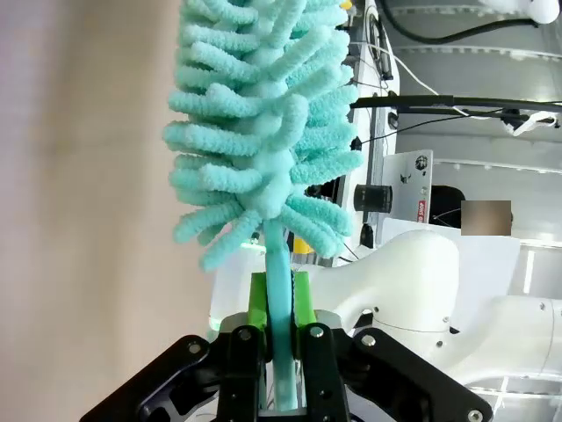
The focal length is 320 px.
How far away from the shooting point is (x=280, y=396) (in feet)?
0.39

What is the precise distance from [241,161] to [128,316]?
0.690ft

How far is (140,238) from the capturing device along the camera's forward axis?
0.26 m

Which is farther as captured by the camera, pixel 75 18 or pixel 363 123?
pixel 363 123

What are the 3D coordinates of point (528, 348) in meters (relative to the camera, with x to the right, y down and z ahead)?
(0.333, 0.179, 0.311)

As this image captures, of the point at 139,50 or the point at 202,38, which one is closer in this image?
the point at 202,38

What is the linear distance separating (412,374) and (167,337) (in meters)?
0.27

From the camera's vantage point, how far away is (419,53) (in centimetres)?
269.5

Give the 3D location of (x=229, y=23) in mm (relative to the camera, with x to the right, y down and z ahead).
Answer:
(-20, -74, 105)

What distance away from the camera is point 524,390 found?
1.81 m

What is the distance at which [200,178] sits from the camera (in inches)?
4.19

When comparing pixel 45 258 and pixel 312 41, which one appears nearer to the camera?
pixel 312 41

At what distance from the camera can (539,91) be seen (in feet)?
6.71

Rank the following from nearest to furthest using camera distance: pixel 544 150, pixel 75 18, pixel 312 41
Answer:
pixel 312 41, pixel 75 18, pixel 544 150

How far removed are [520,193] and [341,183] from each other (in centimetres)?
218.2

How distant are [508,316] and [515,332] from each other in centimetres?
2.6

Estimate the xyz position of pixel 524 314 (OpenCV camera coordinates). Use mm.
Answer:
(330, 133, 329)

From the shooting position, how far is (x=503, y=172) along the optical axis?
218.3 centimetres

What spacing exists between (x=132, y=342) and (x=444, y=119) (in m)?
2.90

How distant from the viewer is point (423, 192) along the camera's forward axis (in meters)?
1.01

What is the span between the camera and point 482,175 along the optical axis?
227.4 centimetres

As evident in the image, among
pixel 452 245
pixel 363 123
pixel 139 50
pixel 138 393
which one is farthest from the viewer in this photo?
pixel 363 123

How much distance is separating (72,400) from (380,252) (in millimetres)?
383
